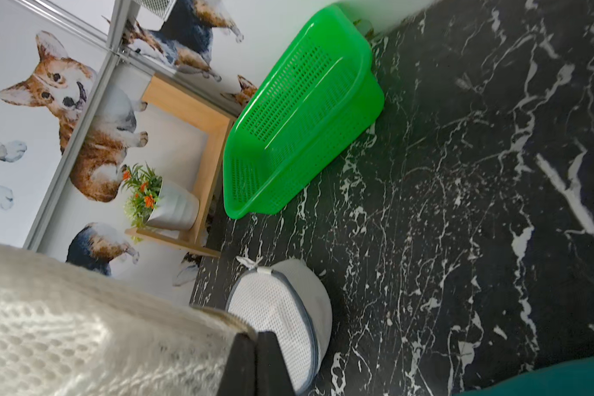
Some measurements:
approach-axis distance from the gripper tips to the teal glove ... 6.1 cm.
TCP correction for the teal glove ... 23.5 cm right, then 12.3 cm down.
